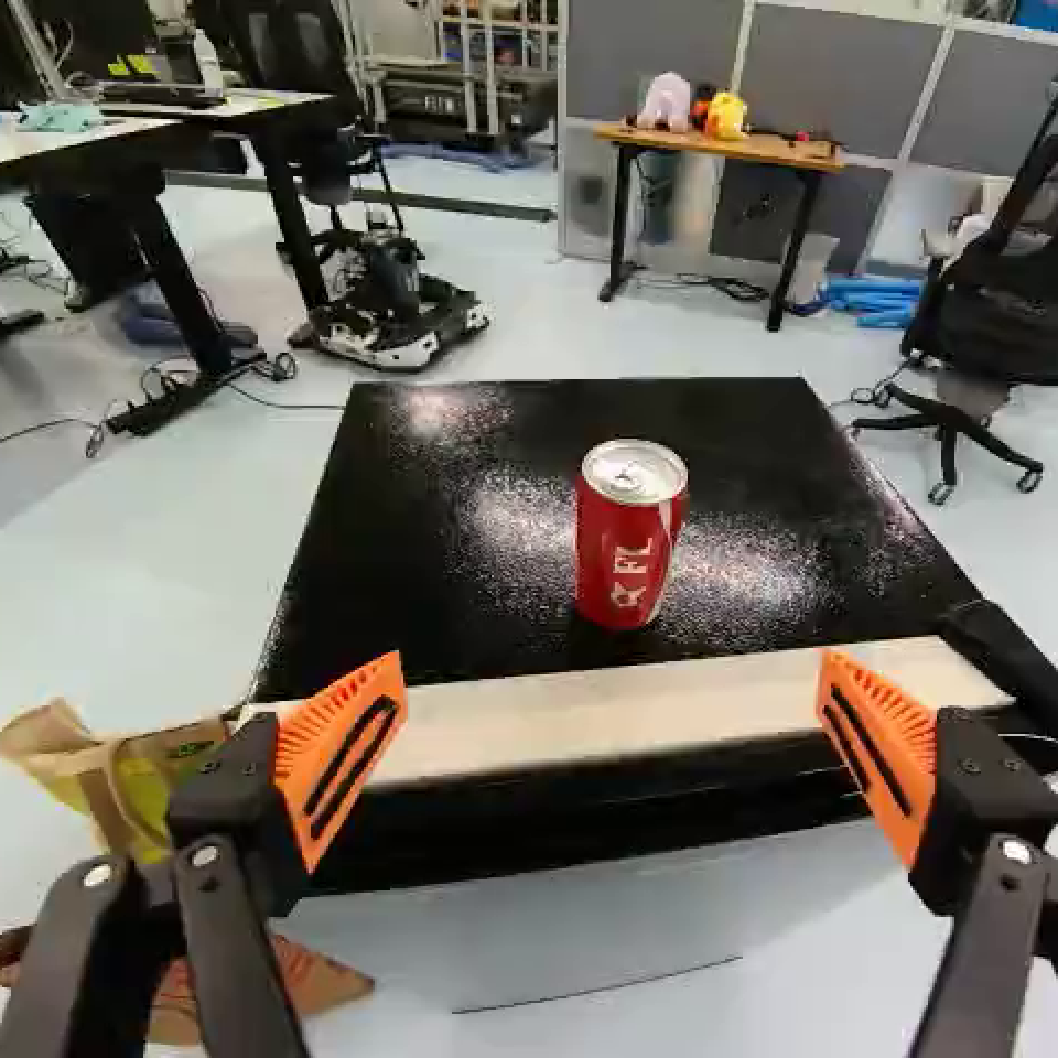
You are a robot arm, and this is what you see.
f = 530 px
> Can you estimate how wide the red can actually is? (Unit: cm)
5.9cm
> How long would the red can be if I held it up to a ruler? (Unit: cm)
11.8cm or so.
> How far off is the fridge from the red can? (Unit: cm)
Looks like 22.1cm.
